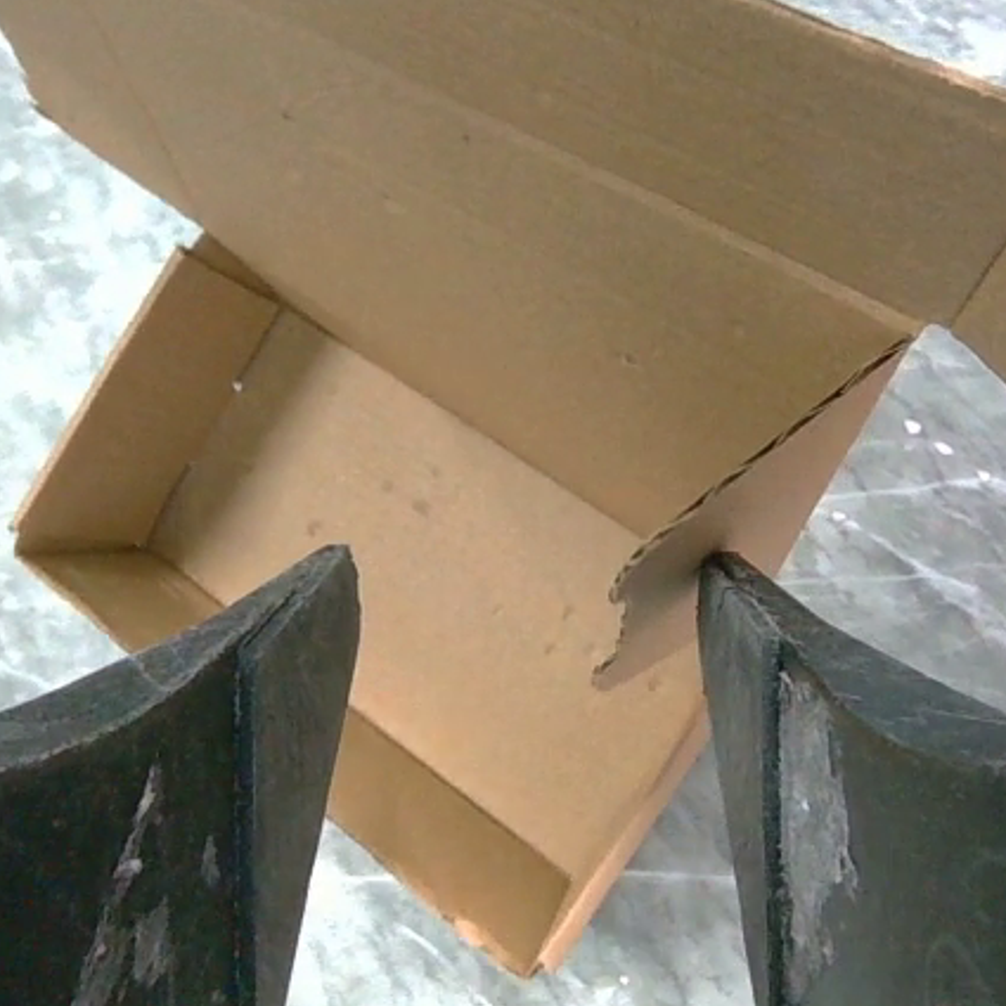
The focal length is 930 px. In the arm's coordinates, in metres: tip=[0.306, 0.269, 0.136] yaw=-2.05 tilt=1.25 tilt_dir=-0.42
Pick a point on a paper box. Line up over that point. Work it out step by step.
Paper box: at (552, 297)
Spot straight below the gripper: (631, 667)
Error right in the picture ≈ 0.001 m
Error up in the picture ≈ 0.053 m
Picture right, in the arm's axes = (cos(yaw), sin(yaw)) = (cos(-2.05), sin(-2.05)) = (-0.461, -0.887)
Picture up, in the arm's axes = (-sin(yaw), cos(yaw)) = (0.887, -0.461)
Move = error right × picture right + error up × picture up = 0.001 × (-0.461, -0.887) + 0.053 × (0.887, -0.461) = (0.047, -0.025) m
New position = tip + move = (0.306, 0.269) + (0.047, -0.025) = (0.353, 0.244) m
Distance to move = √(0.047² + (-0.025)²) = 0.053 m
Lined up to begin with (within 0.02 m)? 0.053 ≥ 0.02, so no
